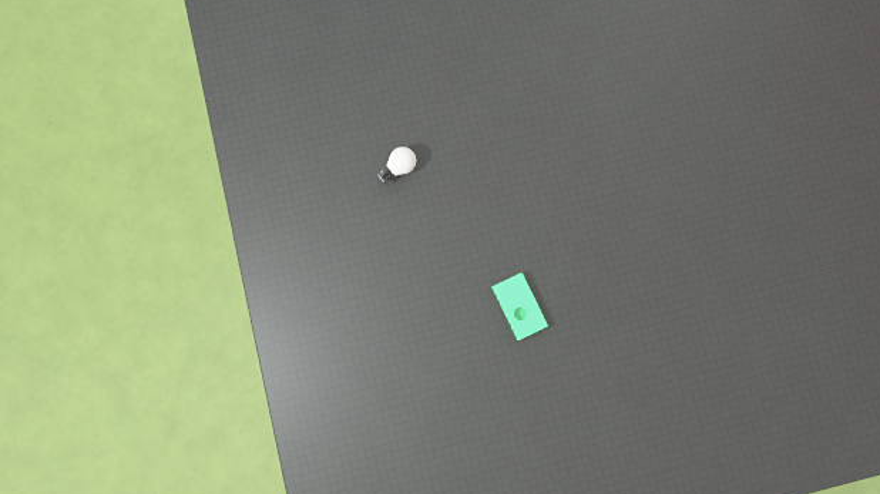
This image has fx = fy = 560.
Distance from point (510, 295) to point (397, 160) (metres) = 0.19
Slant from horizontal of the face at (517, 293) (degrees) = 0
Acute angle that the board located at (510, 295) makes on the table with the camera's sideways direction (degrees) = 65
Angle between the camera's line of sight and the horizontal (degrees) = 82
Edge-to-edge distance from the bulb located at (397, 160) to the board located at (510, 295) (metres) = 0.15
